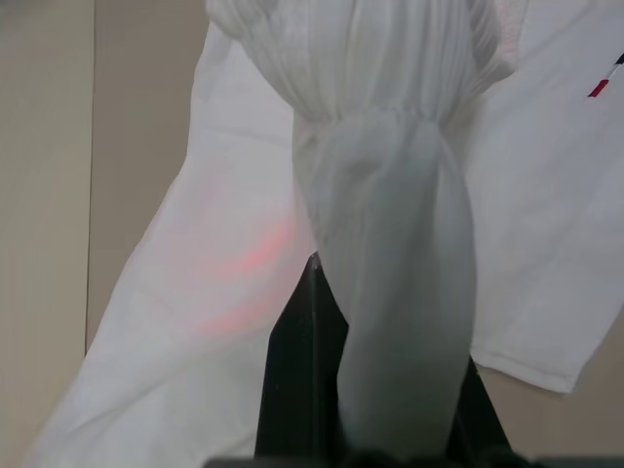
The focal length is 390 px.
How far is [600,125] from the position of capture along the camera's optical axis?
16.6 centimetres

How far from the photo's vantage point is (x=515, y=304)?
0.501ft

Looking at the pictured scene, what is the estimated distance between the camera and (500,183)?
0.173 metres

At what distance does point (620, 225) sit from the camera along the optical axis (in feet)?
0.493

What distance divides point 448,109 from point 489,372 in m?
0.115

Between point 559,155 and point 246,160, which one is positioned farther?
point 246,160

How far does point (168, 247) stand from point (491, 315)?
17.5 centimetres

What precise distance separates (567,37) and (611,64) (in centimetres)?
2.4

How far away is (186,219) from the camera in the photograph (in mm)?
230

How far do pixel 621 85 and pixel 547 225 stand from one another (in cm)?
7.4

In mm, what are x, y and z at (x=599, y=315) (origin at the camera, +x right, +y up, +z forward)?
(108, -30, 142)

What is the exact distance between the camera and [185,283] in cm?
21.3

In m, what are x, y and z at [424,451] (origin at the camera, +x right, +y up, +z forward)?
(0.019, -0.036, 0.064)

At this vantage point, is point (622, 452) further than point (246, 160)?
No

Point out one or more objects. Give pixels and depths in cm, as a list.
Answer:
- bunched cloth (390, 293): 6.7 cm

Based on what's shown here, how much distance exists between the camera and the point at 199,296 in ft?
0.675

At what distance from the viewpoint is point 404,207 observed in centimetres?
6.8
